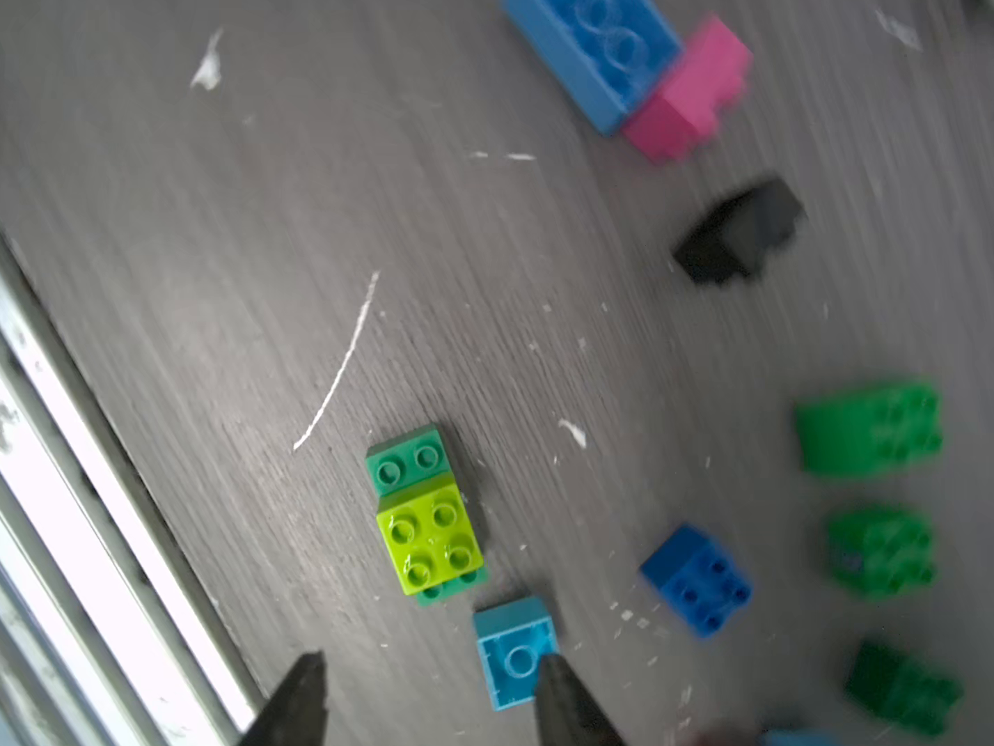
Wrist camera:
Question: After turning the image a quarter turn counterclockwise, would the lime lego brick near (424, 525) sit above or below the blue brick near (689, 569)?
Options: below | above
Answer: below

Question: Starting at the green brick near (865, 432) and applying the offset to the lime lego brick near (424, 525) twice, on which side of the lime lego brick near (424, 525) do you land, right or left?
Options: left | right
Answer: left

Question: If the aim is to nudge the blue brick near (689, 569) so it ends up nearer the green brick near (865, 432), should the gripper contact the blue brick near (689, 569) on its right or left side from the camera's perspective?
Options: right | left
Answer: left

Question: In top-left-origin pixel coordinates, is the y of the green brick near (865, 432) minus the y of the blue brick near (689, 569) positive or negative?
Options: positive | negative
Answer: negative

